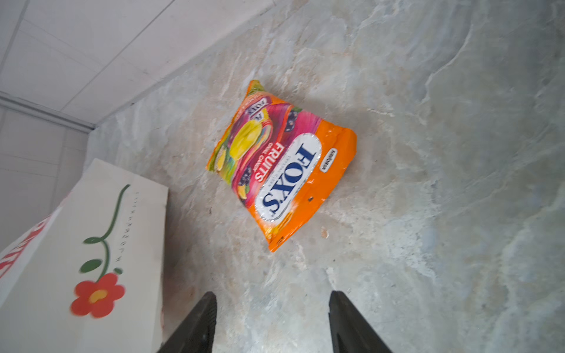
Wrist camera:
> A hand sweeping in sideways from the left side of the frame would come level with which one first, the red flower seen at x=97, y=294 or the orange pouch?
the red flower
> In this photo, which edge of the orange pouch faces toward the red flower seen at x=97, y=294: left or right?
left
